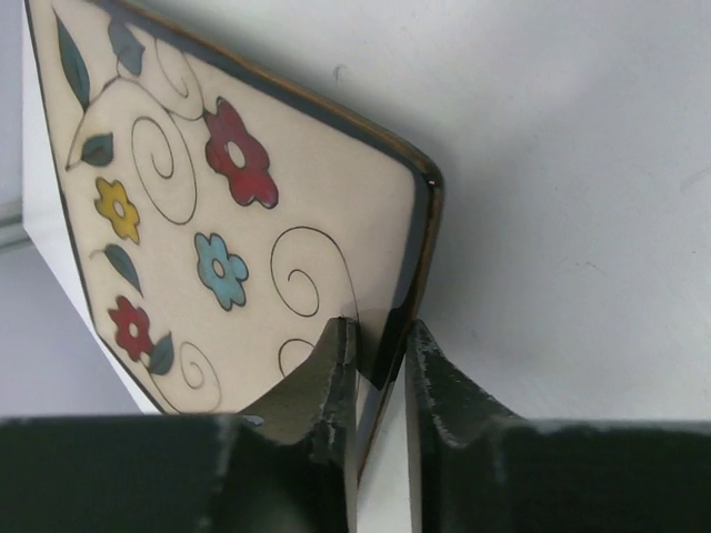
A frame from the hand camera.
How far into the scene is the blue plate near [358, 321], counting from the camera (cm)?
I don't see a blue plate.

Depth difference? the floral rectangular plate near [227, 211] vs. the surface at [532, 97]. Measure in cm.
7.7 centimetres.

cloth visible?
No.

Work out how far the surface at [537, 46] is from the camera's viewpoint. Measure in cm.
10.0 centimetres.

